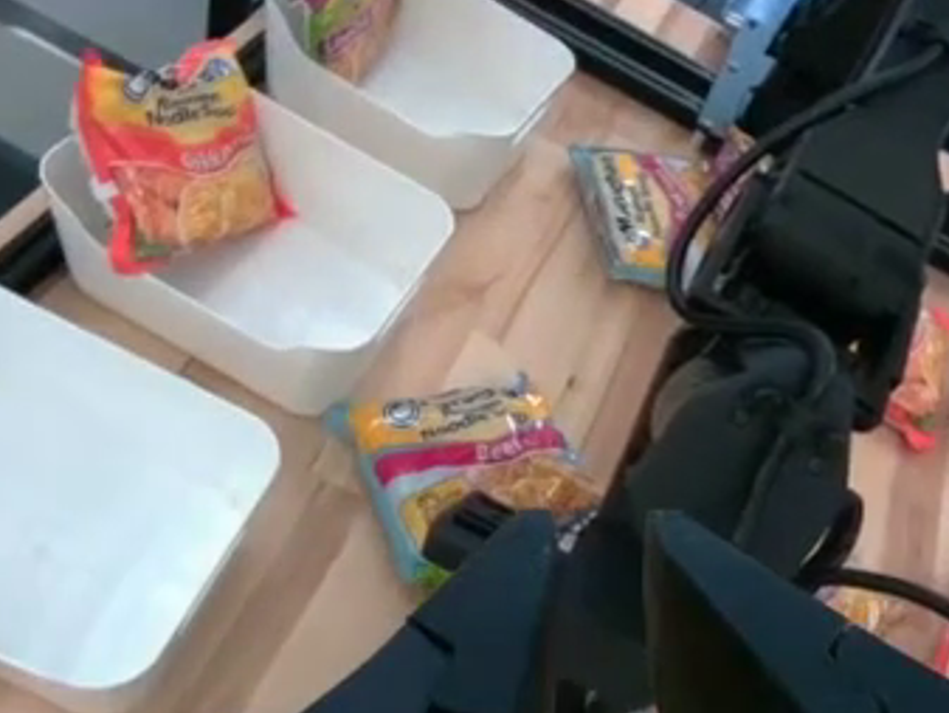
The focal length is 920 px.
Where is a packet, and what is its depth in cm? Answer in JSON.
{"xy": [164, 122], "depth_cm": 49.3}
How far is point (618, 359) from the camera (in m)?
0.636
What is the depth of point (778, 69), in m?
0.768
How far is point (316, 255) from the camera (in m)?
0.595
